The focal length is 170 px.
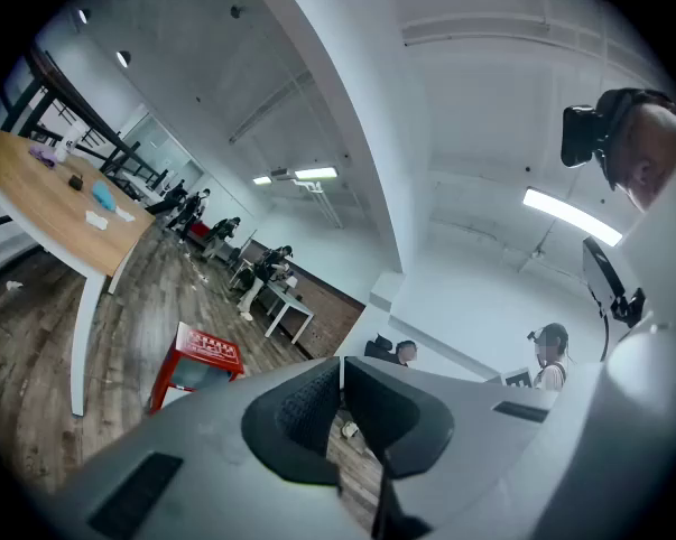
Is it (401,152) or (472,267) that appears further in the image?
(472,267)

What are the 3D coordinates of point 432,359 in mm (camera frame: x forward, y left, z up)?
(2066, -1346, -1271)

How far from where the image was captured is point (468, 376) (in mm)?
1722

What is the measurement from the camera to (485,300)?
1987mm

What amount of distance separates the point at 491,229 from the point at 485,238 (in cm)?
18.2

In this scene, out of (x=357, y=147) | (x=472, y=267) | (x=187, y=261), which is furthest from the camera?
(x=187, y=261)

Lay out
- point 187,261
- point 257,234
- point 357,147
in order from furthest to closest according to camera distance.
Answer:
point 257,234 > point 187,261 > point 357,147

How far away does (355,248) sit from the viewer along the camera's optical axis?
3620 mm

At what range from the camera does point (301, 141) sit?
10.094 ft

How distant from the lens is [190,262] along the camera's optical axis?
9.860 ft

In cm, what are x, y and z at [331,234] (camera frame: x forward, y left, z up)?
(414.8, 16.6, 87.7)

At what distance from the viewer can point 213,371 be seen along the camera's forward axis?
75.0 cm

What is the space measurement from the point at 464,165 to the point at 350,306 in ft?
9.475

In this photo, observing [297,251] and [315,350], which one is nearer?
[315,350]

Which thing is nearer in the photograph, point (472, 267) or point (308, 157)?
point (472, 267)

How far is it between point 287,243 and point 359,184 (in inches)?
103.41

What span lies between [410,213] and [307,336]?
2796 millimetres

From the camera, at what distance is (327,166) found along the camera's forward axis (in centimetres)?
264.4

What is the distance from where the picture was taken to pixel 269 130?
3.168 meters

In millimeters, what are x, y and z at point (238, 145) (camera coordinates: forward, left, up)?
(4339, 3223, 4075)

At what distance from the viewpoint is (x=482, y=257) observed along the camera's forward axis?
2.289 meters

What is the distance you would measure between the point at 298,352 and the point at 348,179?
137.08 inches

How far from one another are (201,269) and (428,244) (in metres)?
4.762
